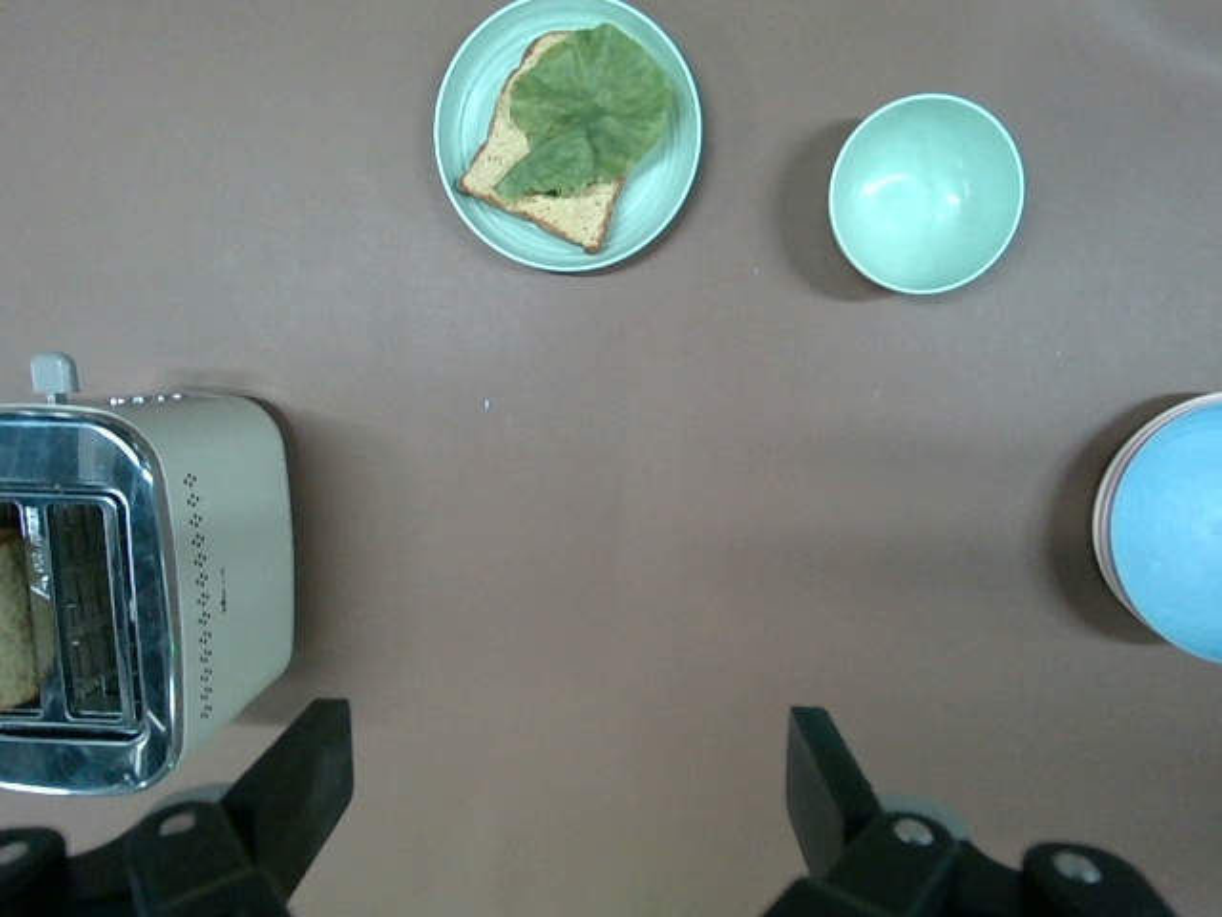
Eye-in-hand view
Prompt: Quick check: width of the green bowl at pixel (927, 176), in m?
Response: 0.136 m

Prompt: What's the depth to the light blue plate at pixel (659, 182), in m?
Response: 0.563 m

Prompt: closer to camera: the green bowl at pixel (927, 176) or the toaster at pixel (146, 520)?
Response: The toaster

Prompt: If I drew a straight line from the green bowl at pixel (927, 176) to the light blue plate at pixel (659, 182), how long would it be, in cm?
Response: 20.0 cm

